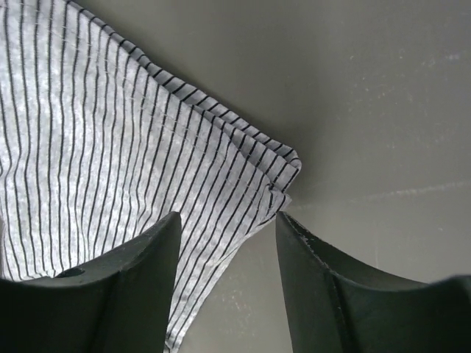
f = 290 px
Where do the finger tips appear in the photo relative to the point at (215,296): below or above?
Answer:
The finger tips appear above the point at (215,296) in the photo.
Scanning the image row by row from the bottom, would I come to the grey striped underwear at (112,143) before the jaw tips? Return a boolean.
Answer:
False.
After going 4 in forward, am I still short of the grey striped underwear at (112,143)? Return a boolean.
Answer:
false
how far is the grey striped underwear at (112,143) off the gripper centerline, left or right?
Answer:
About 7.0 cm to the left.
